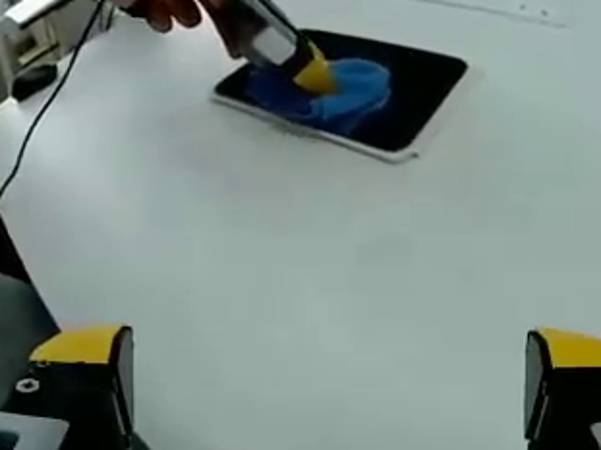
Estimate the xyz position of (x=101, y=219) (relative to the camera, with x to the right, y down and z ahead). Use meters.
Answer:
(-0.170, 0.001, 0.322)

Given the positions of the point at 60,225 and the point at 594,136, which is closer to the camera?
the point at 594,136

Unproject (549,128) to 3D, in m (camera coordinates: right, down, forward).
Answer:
(0.206, -0.071, 0.285)

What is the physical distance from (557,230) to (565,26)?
33.2 cm

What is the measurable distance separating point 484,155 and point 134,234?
0.905 ft

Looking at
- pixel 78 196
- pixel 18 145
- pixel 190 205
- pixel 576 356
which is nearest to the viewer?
pixel 576 356

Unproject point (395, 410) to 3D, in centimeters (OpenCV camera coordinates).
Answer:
(4.7, 9.6, 18.9)

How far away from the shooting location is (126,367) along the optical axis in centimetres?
10.1

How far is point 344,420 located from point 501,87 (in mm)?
309

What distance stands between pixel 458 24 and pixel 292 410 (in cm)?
44.7

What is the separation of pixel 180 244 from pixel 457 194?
0.198 meters

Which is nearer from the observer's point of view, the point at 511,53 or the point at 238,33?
the point at 238,33

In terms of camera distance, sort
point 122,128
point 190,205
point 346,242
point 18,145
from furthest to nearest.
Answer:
point 18,145
point 122,128
point 190,205
point 346,242

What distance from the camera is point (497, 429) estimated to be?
0.554ft

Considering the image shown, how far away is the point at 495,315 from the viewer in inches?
8.16

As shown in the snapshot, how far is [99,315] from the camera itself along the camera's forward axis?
0.845 feet

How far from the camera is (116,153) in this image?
1.253 ft

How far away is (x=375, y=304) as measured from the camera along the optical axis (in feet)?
0.757

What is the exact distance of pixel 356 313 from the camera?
0.229 meters

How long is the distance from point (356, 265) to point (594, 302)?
15.0 cm

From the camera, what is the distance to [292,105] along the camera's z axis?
0.326m

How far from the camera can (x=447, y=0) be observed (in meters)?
0.470

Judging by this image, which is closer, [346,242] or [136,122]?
[346,242]
